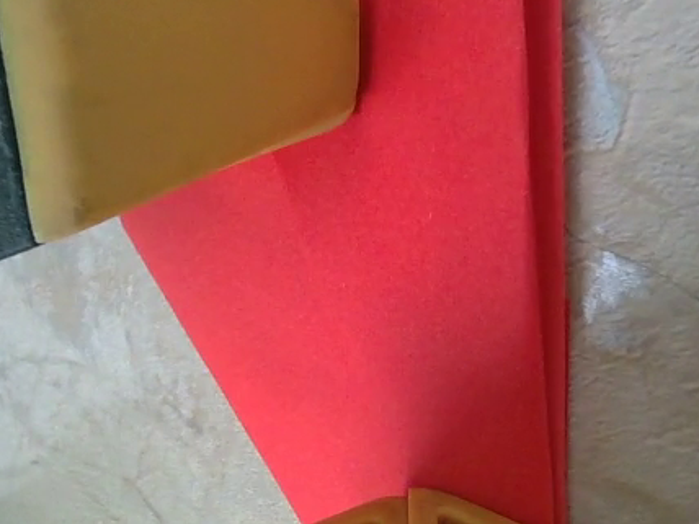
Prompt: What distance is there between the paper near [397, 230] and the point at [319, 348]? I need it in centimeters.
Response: 3

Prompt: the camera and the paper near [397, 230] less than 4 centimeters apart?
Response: Nope

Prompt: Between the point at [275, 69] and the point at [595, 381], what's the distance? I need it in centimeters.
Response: 5

